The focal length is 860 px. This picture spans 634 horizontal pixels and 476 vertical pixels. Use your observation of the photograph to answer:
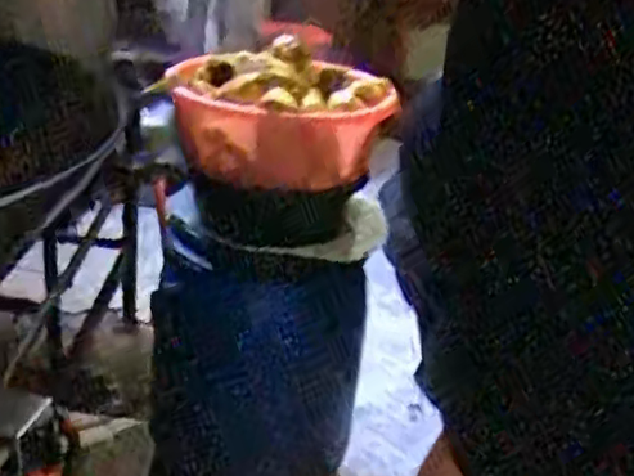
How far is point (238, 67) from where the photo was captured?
146.3cm

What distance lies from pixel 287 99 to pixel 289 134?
54 millimetres

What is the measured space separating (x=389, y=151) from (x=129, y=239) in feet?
3.093

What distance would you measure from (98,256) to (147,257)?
221mm

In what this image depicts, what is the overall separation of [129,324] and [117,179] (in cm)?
47.7

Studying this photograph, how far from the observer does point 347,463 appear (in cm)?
187.7

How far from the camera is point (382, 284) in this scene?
247.9 cm

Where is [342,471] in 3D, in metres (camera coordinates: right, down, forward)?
(0.055, 0.498, 1.834)

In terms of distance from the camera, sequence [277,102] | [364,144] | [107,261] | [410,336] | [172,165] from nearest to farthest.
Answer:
1. [277,102]
2. [364,144]
3. [172,165]
4. [107,261]
5. [410,336]

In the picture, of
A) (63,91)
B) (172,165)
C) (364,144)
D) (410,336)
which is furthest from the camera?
(410,336)

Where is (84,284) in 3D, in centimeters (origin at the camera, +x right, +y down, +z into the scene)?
(-55.9, 11.3, 203.9)

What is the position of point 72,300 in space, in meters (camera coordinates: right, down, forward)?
(-0.587, 0.150, 2.038)

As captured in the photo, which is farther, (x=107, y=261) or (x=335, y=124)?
(x=107, y=261)

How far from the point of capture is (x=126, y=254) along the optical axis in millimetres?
2145

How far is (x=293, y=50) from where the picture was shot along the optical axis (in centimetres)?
149.6

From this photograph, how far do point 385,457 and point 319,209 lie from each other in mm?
707

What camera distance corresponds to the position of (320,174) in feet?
4.603

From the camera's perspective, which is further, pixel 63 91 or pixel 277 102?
pixel 277 102

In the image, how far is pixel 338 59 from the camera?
1.461 metres

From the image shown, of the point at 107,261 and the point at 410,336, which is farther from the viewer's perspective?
the point at 410,336

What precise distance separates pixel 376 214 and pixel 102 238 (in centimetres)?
79.7

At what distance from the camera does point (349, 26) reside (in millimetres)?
1446

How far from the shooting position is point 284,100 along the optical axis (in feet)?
4.278
